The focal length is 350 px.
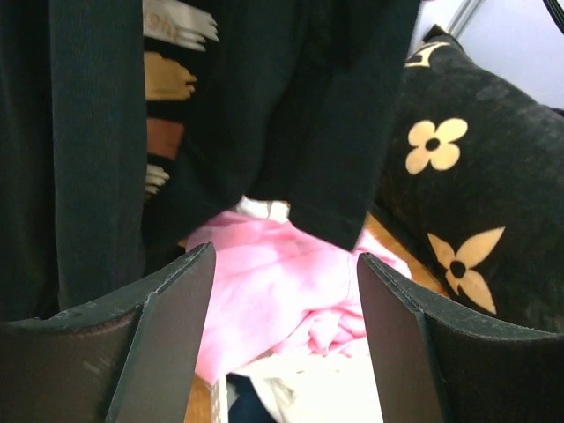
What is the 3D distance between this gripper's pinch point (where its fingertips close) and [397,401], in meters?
0.07

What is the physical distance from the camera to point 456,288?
0.60 metres

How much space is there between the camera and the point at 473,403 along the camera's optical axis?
0.199ft

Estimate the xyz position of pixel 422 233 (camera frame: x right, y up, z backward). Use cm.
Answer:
(25.0, -3.6, -63.5)

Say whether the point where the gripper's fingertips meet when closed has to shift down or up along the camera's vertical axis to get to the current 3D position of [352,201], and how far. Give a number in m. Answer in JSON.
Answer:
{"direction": "up", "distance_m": 0.027}

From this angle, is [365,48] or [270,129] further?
[270,129]

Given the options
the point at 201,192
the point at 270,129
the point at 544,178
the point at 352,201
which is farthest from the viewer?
the point at 544,178

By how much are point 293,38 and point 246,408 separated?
34.0 centimetres

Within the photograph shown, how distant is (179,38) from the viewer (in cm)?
22.1

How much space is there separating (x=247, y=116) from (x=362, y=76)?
3.19 inches

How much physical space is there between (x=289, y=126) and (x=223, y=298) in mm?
154

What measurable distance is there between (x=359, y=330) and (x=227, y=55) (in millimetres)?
277

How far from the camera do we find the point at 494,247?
20.53 inches

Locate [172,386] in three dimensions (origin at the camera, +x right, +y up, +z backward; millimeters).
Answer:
(-33, -50, -98)

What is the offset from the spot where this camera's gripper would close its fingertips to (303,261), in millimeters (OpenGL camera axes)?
(15, -23, -161)

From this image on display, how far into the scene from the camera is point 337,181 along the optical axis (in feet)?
0.74

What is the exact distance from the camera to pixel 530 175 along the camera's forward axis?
50.3cm

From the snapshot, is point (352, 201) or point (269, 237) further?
point (269, 237)

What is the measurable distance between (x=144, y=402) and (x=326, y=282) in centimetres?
23.6

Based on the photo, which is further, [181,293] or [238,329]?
[238,329]

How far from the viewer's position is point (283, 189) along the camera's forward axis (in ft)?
0.88

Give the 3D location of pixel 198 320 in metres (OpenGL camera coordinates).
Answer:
(-0.032, -0.039, -0.125)

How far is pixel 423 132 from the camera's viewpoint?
612mm

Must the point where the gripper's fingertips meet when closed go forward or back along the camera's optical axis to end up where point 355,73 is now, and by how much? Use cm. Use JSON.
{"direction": "forward", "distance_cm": 5.5}

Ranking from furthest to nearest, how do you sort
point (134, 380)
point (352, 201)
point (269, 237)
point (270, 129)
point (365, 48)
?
point (269, 237)
point (270, 129)
point (352, 201)
point (365, 48)
point (134, 380)

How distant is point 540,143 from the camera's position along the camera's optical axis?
0.52 m

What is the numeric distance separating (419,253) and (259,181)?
491 mm
